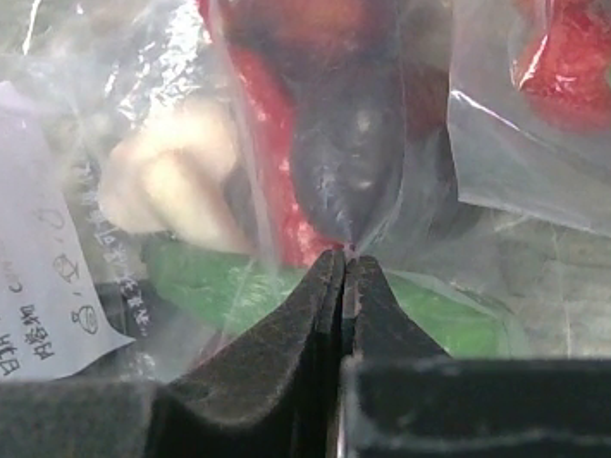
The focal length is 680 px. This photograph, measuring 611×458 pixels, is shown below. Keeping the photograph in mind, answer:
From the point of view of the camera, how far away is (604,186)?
0.16m

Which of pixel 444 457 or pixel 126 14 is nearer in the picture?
pixel 444 457

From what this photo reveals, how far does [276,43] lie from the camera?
9.43 inches

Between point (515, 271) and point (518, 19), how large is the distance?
90mm

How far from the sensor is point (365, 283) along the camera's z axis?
125 millimetres

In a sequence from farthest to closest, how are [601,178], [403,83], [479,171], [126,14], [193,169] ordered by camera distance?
[126,14] → [193,169] → [403,83] → [479,171] → [601,178]

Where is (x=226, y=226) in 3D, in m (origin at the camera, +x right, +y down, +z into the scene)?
(-0.029, -0.001, 0.254)

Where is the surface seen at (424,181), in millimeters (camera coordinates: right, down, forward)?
(39, -15, 216)

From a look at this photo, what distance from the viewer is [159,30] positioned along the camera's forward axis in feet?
0.97

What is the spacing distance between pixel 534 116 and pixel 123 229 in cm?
16.7

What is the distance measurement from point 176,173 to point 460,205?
108mm

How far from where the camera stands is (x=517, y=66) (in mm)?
169

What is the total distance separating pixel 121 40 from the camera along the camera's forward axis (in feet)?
1.00

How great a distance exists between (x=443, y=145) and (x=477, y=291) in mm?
54

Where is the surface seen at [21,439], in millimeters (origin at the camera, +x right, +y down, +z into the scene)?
(-14, 11, 37)

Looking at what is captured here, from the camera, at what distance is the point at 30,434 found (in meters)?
0.04

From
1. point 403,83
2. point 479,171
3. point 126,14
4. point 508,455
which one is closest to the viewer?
point 508,455

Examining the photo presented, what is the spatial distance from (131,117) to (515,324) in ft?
0.58

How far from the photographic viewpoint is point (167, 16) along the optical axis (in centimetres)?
29.4

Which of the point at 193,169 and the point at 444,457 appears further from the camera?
the point at 193,169

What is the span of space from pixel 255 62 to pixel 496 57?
0.10m

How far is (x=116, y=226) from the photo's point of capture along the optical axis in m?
0.27

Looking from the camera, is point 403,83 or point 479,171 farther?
point 403,83
